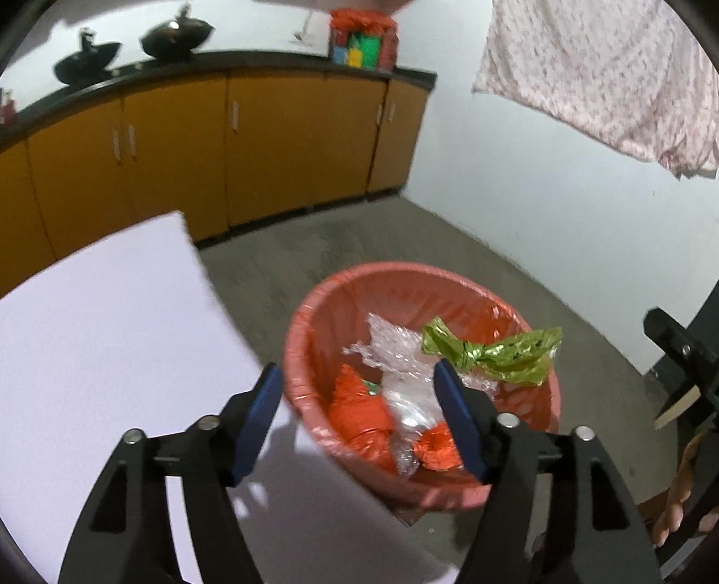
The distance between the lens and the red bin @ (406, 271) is 343 millimeters.
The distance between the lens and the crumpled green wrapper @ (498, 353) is 284 millimeters.
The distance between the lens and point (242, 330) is 824 millimeters.
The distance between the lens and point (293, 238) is 1226 millimeters.
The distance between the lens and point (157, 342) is 189 millimeters.
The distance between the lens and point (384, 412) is 236 millimeters.
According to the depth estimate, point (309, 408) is 181 millimeters from the camera.
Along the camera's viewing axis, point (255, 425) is 81 millimeters out.
